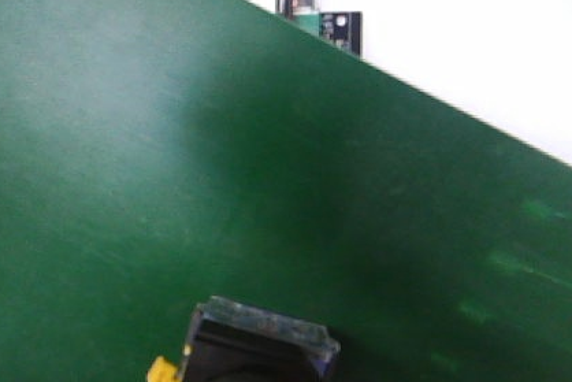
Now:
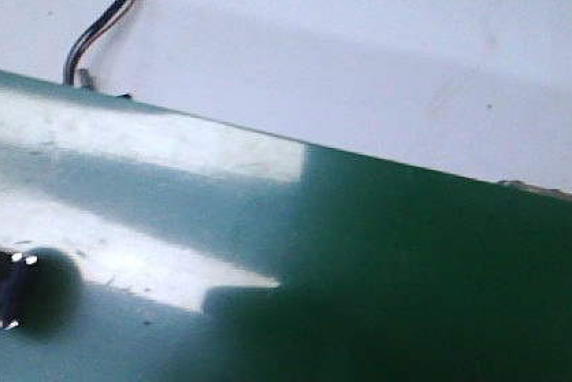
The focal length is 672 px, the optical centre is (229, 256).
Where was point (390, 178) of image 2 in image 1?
out of view
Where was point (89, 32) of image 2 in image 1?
out of view
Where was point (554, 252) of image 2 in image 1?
out of view
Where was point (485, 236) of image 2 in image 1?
out of view
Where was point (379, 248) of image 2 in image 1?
out of view
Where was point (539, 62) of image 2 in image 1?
out of view
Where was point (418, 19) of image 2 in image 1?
out of view
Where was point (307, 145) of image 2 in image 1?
out of view
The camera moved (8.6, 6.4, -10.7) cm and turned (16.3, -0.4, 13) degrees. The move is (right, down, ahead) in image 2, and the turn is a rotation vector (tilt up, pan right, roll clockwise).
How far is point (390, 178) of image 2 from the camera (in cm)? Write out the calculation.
Match in image 1: out of view, so can't triangulate
Estimated depth ≈ 27.1 cm
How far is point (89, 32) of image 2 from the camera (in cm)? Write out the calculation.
Match in image 1: out of view, so can't triangulate
Estimated depth ≈ 33.1 cm
